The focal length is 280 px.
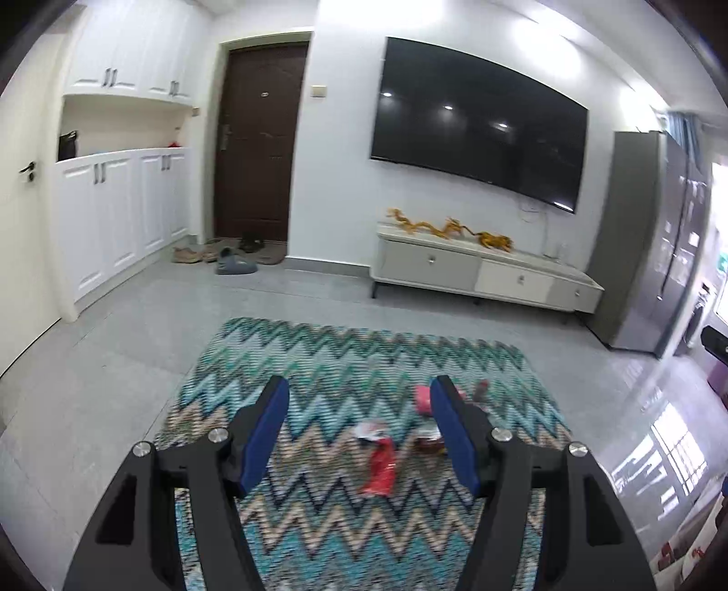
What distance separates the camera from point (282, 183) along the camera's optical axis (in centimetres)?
217.0

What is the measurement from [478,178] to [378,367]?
159.2cm

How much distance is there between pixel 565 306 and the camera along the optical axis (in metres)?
1.671

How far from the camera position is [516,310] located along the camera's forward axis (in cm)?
184.2

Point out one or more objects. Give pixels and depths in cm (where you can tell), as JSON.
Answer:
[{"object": "brown door", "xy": [260, 141], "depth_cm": 200.6}, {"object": "wall TV", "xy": [478, 123], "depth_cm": 134.2}, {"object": "zigzag rug", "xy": [319, 364], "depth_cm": 41.6}, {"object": "red wrapper", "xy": [380, 468], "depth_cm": 26.7}, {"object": "grey fridge", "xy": [646, 255]}, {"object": "TV stand", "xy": [482, 268], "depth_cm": 158.3}]

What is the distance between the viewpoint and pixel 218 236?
2.404m

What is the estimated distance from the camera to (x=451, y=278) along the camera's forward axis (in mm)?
1617

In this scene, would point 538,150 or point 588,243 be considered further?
point 588,243

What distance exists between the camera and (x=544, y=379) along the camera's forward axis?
1.186 meters

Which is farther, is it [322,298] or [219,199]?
[219,199]

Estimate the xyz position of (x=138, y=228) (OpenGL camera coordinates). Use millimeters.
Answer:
(-1577, 557, -1471)

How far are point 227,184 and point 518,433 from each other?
105.36 inches

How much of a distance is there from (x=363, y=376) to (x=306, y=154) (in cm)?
160.4

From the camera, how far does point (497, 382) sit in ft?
1.387

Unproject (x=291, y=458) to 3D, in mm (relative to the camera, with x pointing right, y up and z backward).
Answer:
(-75, -167, -269)

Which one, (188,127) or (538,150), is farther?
(188,127)

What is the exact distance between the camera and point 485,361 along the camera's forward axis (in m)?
0.470

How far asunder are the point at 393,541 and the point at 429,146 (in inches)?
69.45
